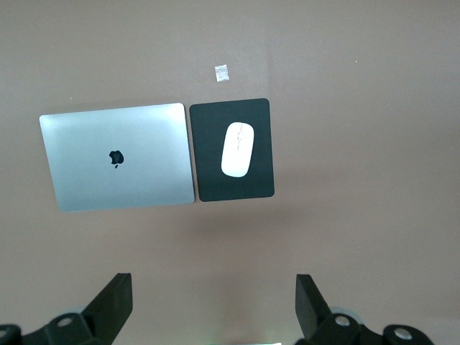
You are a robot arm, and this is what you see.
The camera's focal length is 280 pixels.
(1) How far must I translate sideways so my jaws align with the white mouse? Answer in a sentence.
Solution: The horizontal offset in the image from the tool tip to the white mouse is 21 mm right.
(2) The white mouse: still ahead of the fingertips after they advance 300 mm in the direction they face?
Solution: yes
